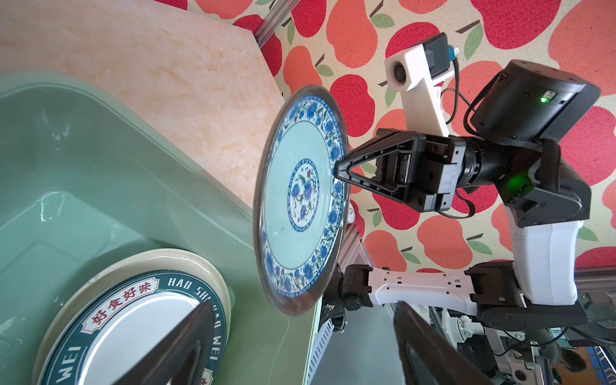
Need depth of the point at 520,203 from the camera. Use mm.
231 mm.
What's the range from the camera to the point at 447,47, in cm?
17.9 cm.
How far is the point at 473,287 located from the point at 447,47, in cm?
41.3 cm.
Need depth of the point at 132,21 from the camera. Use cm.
42.7 cm.
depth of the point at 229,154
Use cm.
49.8 cm.
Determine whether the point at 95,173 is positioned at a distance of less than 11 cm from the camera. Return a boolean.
False
